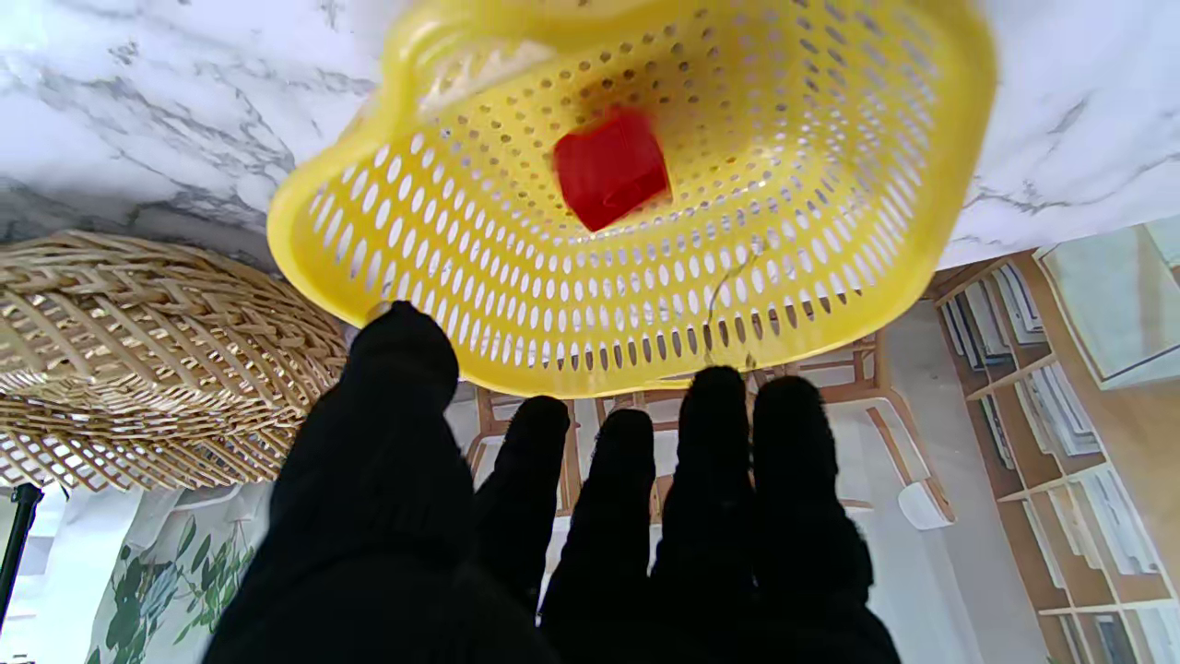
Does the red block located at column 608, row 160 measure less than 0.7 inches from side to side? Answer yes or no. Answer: No
